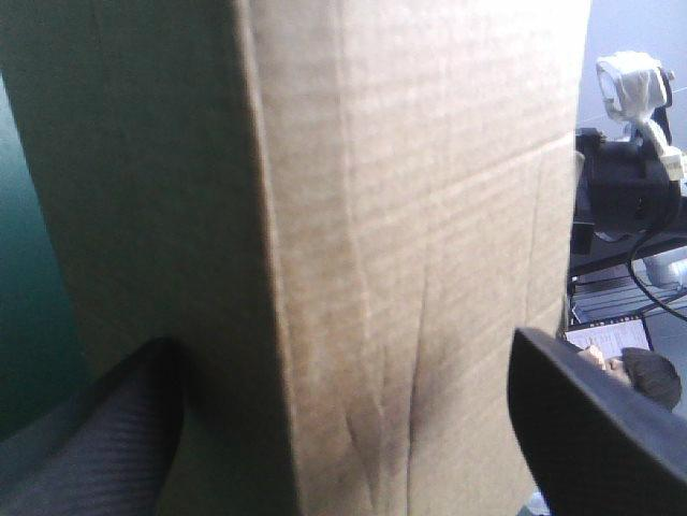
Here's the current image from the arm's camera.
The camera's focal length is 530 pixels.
The box at pixel (x=408, y=215) — depth?
113 millimetres
Straight-line distance, the spot at (x=336, y=67) to the box at pixel (x=408, y=215)?
37 millimetres
Work out which of the spot at (x=381, y=340) and the spot at (x=125, y=456) is closer to the camera.
the spot at (x=125, y=456)
The spot at (x=103, y=229): less than 50 millimetres from camera? Reply YES or NO.
NO
What's the range from the camera to the spot at (x=390, y=190)?
107 millimetres
Identify the one closer to the camera: the spot at (x=336, y=67) or the spot at (x=434, y=446).
the spot at (x=336, y=67)
Work out how far the spot at (x=103, y=229) is from the spot at (x=125, y=456).
57 millimetres
How far does the spot at (x=528, y=104) lie from the point of view of this shot?
142 millimetres
